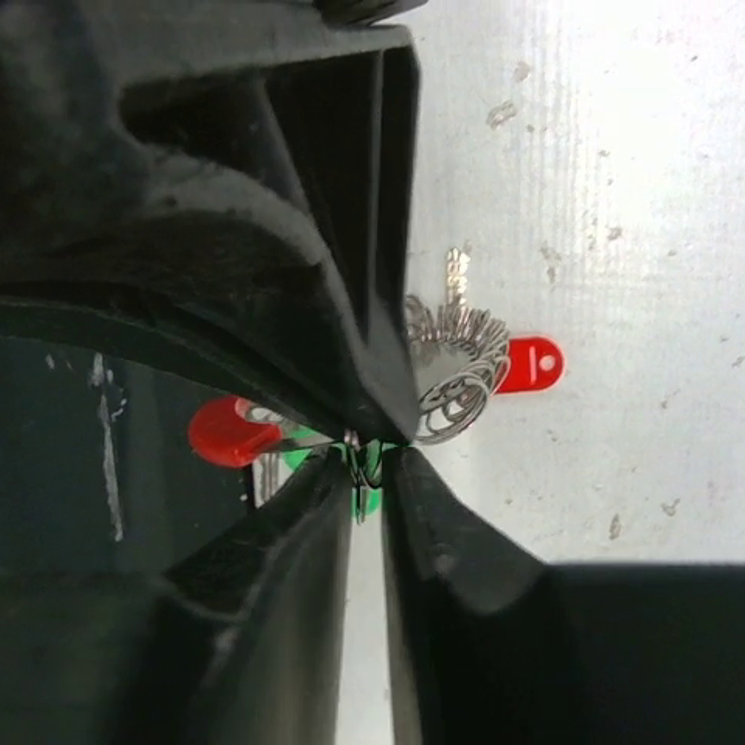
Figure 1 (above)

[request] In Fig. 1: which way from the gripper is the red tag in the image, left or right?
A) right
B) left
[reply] A) right
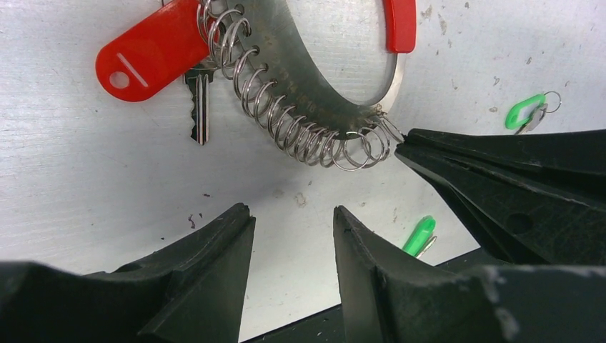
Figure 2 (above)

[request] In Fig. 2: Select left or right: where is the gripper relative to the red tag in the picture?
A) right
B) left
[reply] A) right
